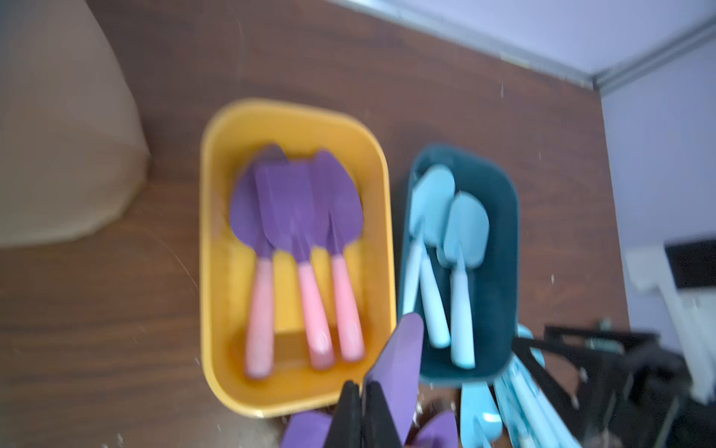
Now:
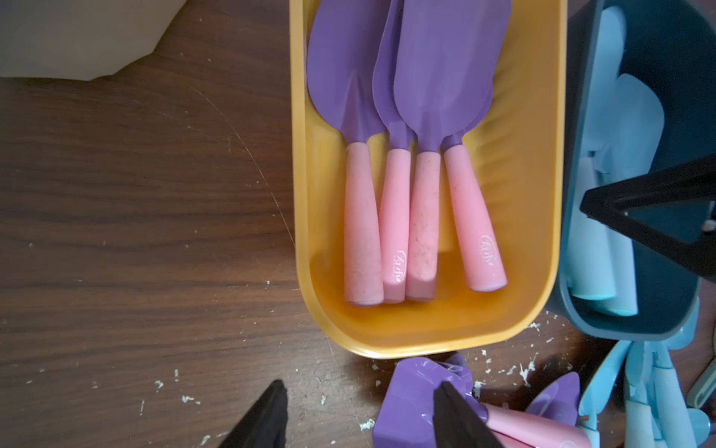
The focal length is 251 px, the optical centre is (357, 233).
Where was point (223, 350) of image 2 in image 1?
[160, 418]
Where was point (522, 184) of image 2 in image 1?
[375, 281]
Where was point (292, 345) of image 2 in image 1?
[215, 410]
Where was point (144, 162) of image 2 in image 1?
[108, 285]
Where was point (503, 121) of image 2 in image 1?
[367, 235]
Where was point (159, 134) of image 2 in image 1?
[121, 265]
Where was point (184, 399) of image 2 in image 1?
out of view
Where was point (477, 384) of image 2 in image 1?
hidden
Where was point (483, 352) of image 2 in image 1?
hidden
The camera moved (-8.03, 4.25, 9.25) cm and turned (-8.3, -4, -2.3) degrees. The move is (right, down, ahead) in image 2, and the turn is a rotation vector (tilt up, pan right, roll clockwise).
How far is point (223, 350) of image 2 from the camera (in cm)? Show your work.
Same point in image 1: (160, 418)
Lens distortion: small, but non-square pixels can throw off triangulation
Depth by eye: about 17.2 cm
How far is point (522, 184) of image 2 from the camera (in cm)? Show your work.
Same point in image 1: (375, 281)
Lens distortion: small
With the camera's turn undone = (375, 281) rotated by (8.3, 4, 2.3) degrees = (391, 245)
Shift in x = 391 - 522 = -131 px
Pixels from centre = 391 - 357 = 34 px
Depth = (focal length * move right - pixels from centre * move ahead) / shift = (251 * (-8.03) - 34 * 9.25) / (-131) = (-2015.53 - 314.5) / (-131) = -2330.03 / (-131) = 17.8 cm
